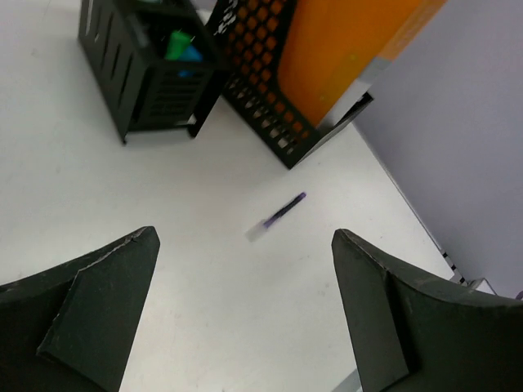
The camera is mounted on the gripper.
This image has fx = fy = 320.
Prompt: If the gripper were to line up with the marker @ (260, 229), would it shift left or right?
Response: Right.

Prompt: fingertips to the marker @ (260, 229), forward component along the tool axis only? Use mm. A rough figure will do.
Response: 169 mm.

